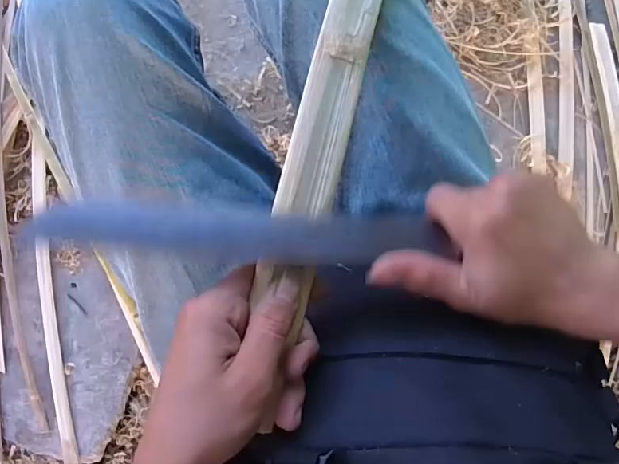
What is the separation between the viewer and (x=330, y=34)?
0.922ft

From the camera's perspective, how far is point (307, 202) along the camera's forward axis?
27.2 centimetres

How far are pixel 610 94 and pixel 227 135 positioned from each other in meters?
0.73

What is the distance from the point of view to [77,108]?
12.09 inches

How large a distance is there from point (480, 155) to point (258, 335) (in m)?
0.21

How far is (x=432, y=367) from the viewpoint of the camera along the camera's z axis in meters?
0.26

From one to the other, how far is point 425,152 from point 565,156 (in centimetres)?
55.9

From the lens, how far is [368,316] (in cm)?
31.3

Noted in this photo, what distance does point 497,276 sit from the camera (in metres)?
0.26

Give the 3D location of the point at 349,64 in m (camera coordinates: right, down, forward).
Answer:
(0.024, -0.100, 0.283)

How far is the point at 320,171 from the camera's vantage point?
0.28 m

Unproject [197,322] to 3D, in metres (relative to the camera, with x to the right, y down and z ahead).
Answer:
(-0.055, 0.045, 0.235)

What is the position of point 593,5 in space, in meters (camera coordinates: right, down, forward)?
(0.578, -0.448, 0.797)

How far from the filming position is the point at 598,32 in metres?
0.76

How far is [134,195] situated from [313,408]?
188mm

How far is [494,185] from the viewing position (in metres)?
0.26
